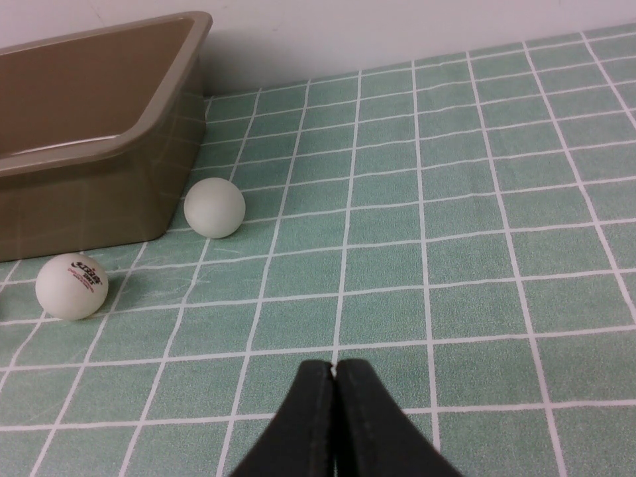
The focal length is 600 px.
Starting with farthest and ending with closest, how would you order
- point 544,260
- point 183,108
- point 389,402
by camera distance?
point 183,108 → point 544,260 → point 389,402

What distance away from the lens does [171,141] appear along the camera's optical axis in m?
0.41

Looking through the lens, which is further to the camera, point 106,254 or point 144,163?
point 106,254

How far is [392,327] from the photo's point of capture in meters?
0.30

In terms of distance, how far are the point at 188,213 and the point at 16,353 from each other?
0.428 feet

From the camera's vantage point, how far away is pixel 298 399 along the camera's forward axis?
3.82 inches

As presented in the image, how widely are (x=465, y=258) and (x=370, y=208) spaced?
80mm

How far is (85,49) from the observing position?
0.52 metres

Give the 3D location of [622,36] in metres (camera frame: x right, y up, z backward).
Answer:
(0.248, 0.165, -0.498)

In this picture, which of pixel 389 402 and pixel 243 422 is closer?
pixel 389 402

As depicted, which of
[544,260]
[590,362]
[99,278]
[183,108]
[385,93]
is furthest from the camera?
[385,93]

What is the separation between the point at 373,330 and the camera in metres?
0.31

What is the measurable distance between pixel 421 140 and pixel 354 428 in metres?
0.37

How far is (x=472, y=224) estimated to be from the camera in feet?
1.17

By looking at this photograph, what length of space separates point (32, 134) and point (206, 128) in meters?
0.17

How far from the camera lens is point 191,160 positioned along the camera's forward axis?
47.7cm

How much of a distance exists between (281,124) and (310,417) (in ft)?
1.46

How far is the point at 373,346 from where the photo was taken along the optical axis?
298 mm

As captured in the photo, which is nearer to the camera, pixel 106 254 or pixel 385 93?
pixel 106 254

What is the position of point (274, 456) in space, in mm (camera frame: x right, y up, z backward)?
(-6, -29, -81)

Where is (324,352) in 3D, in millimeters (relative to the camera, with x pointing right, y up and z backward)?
(3, -57, -302)

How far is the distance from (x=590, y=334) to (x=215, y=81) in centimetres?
43.0

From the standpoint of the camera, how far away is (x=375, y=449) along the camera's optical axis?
0.08 m
